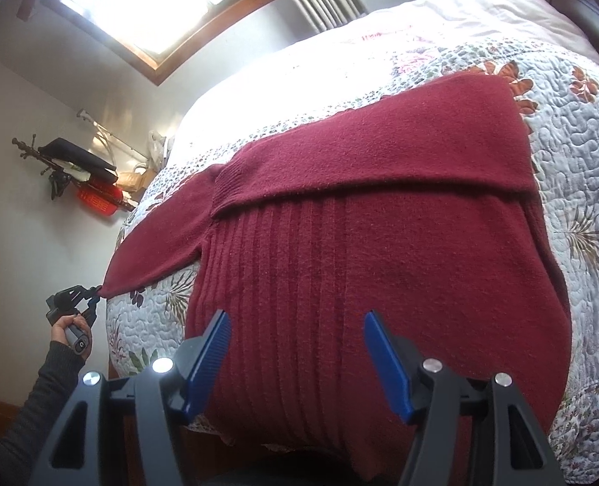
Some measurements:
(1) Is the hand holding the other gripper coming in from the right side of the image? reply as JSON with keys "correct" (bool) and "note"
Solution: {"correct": false, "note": "The hand holding the other gripper comes in from the left side."}
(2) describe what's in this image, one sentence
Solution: A dark red knit garment is spread out on a bed with a floral quilt, with a hand-held gripper pinching the end of its sleeve at the left and blue-padded gripper fingers in the foreground.
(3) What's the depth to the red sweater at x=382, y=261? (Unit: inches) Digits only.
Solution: 8.3
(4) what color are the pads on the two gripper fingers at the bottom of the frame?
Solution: blue
